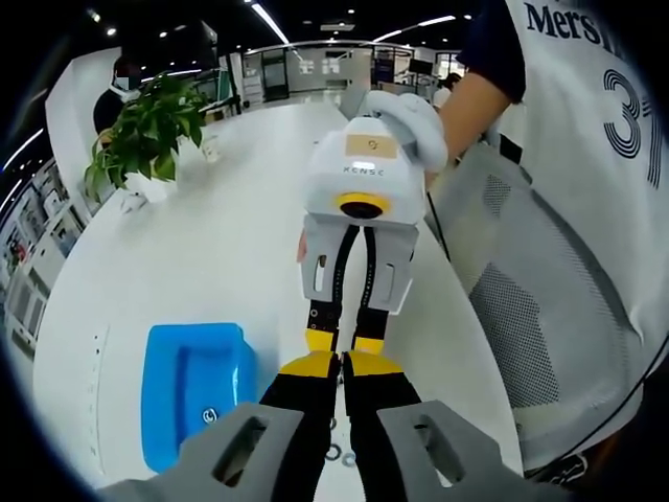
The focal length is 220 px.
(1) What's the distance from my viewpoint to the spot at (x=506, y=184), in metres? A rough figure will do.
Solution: That's 0.24 metres.
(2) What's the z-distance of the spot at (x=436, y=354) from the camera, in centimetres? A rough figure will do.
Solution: It's 21 centimetres away.
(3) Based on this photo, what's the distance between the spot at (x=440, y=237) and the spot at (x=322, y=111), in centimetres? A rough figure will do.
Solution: Around 110 centimetres, point to point.
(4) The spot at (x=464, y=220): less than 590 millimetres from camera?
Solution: Yes
